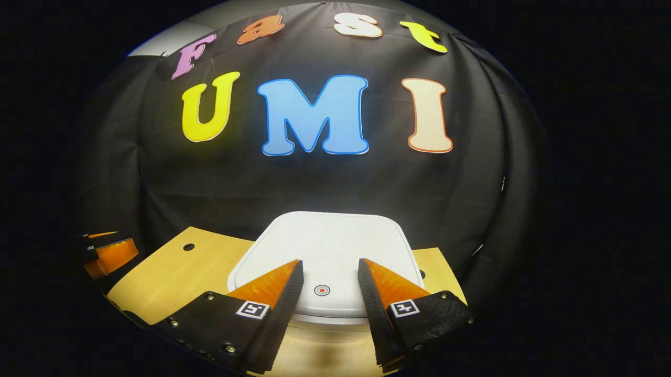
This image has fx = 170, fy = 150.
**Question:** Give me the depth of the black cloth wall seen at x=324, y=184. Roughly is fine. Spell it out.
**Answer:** Fifty-two centimetres

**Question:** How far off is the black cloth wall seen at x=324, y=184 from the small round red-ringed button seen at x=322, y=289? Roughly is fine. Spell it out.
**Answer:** Forty-one centimetres

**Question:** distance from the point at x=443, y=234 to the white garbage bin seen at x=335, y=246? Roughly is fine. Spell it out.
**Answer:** Sixty centimetres

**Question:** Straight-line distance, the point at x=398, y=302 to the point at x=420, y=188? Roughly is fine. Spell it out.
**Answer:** Fifty-two centimetres

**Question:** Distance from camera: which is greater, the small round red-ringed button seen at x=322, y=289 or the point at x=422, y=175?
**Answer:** The point at x=422, y=175

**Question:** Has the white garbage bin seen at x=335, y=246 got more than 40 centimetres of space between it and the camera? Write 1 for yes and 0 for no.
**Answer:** 0

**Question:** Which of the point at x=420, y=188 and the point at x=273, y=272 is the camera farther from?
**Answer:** The point at x=420, y=188

